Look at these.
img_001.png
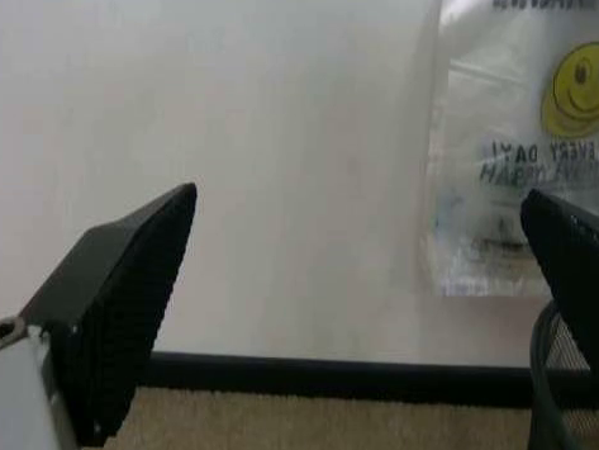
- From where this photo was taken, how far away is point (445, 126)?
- 428 millimetres
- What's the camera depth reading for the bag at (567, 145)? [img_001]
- 425 millimetres
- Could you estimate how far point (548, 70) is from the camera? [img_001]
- 398 millimetres
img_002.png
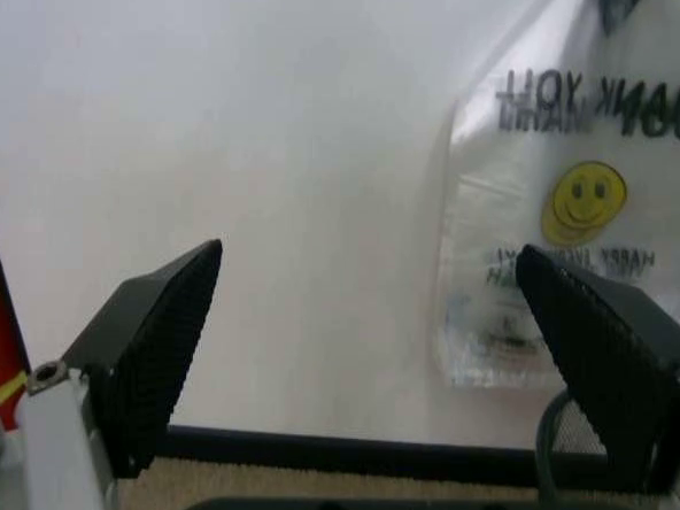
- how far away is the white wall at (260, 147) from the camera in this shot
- 467 millimetres
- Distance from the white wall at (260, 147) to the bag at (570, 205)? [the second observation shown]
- 376 millimetres
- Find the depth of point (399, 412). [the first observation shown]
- 609 millimetres
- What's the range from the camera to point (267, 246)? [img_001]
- 554 millimetres
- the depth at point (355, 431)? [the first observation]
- 594 millimetres
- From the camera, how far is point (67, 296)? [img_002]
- 543 millimetres
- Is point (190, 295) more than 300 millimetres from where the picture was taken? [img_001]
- Yes
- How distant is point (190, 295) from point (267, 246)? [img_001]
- 131 millimetres
